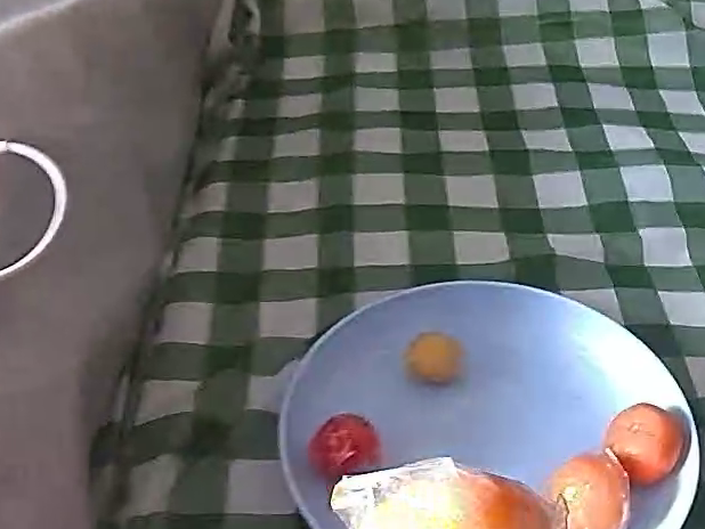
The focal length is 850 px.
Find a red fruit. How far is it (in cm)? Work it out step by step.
Pixel: (343, 445)
Edge pixels: (308, 459), (376, 433)
Apparent span = sqrt((376 - 308)**2 + (459 - 433)**2) = 73 px
Actual span ~ 3.3 cm
Distance = focal length * actual span / apparent span = 850 * 3.3 / 73 = 38.4 cm
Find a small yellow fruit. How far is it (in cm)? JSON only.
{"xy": [435, 359], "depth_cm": 42.2}
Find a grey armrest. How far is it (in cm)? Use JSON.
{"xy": [35, 66], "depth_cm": 36.0}
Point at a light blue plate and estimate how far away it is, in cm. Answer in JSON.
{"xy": [515, 340], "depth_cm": 45.1}
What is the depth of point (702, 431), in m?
0.426
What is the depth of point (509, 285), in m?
0.456
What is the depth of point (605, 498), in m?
0.362
